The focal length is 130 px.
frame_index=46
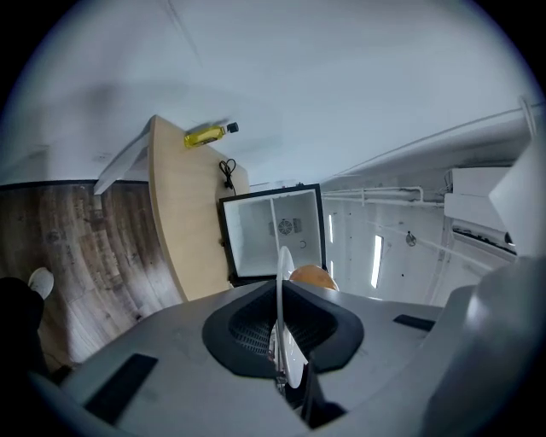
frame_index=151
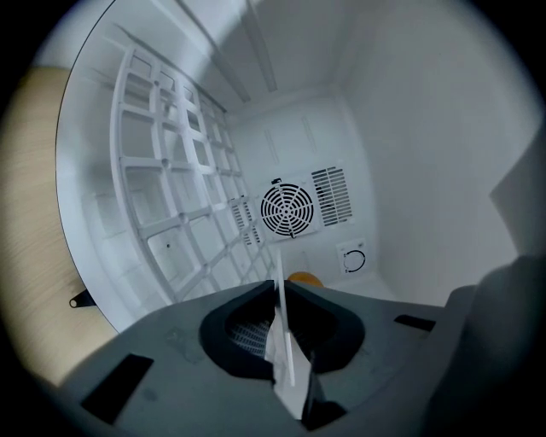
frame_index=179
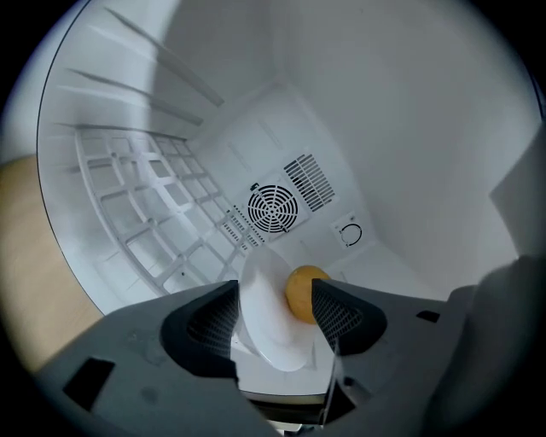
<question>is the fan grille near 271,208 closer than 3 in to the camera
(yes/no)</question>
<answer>no</answer>
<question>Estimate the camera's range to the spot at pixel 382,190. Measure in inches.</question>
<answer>Maybe 5.3 in.</answer>
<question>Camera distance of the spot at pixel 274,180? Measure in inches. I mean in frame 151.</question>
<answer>7.0 in, roughly.</answer>
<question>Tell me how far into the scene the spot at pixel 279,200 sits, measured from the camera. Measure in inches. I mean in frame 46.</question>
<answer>Depth: 28.9 in.</answer>
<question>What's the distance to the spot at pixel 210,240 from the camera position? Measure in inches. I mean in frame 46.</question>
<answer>Around 19.1 in.</answer>
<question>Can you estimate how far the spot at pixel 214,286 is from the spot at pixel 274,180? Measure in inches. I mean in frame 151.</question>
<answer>The distance is about 5.8 in.</answer>
